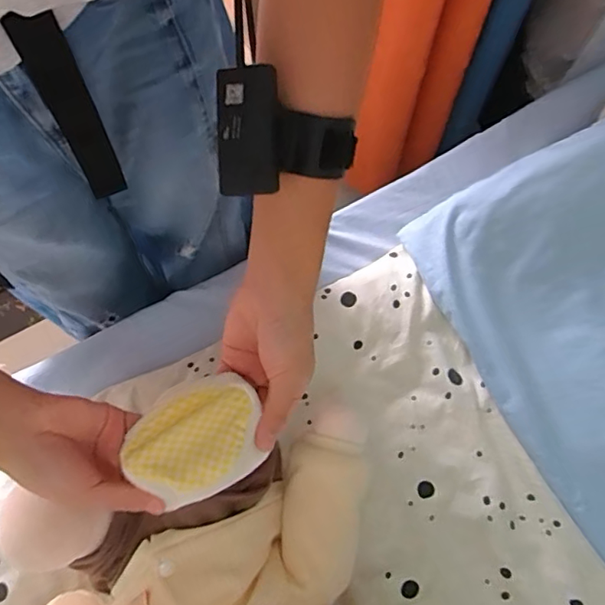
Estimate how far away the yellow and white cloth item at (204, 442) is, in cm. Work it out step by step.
Edges: (124, 475), (261, 406)
True size ≈ 10.4 cm
Apparent size = √((261 − 124)² + (475 − 406)²) = 153 px
Focal length ≈ 530 px
Distance = focal length × true size ÷ apparent size = 530 × 10.4 ÷ 153 = 36.0 cm
